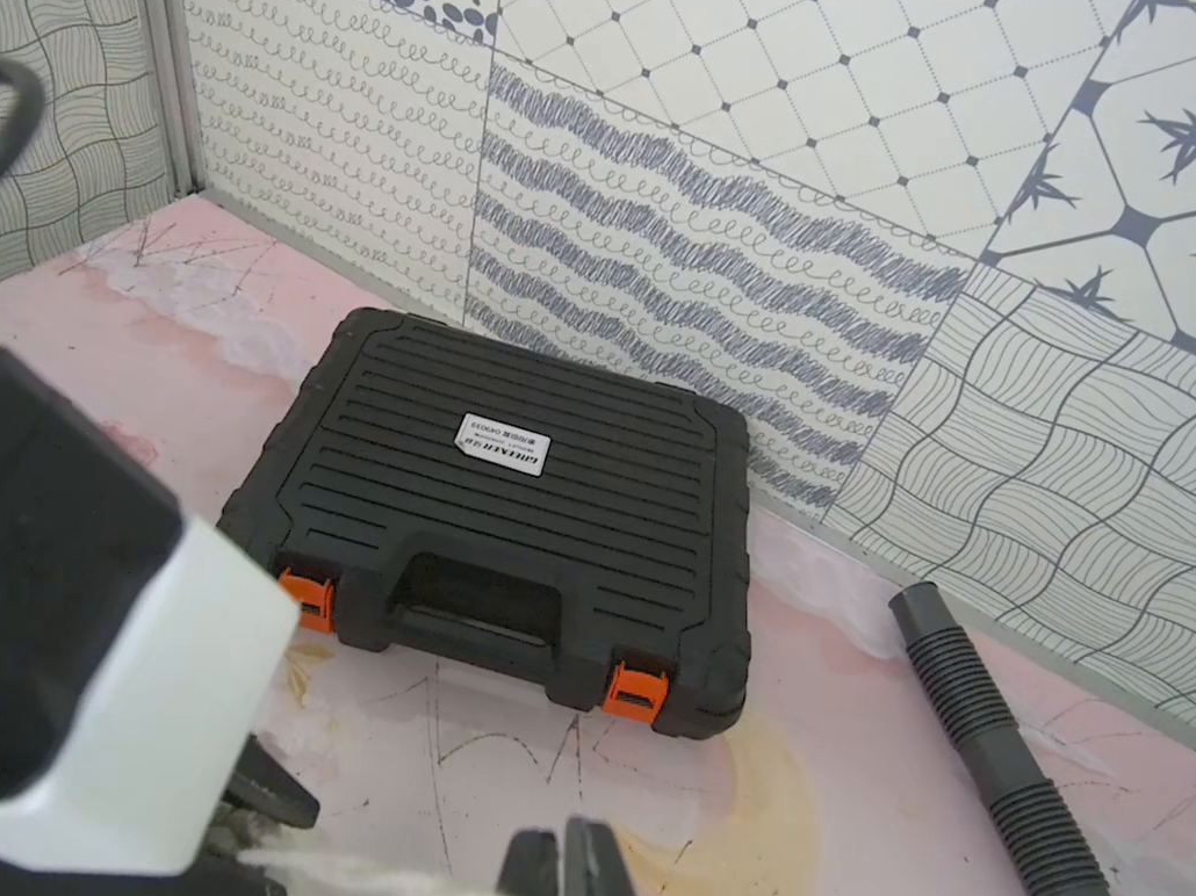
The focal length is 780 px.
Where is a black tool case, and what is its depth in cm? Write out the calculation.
Location: (490, 504)
Endpoints: (265, 446), (746, 582)
Size in the image = √((746 − 265)² + (582 − 446)²) = 500 px
True size ≈ 35.6 cm
Depth = focal length × true size / size in the image = 780 × 35.6 / 500 = 55.5 cm
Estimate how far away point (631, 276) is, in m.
0.703
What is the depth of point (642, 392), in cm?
67.8
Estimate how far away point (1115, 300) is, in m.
0.522
